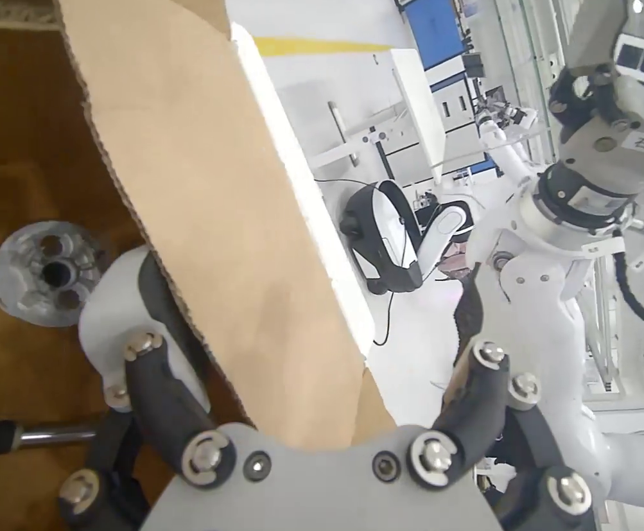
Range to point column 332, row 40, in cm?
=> 254.2cm.
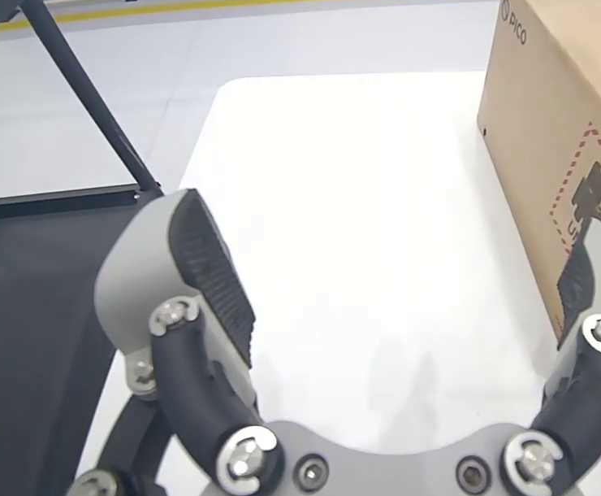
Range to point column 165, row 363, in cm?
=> 7.7cm.
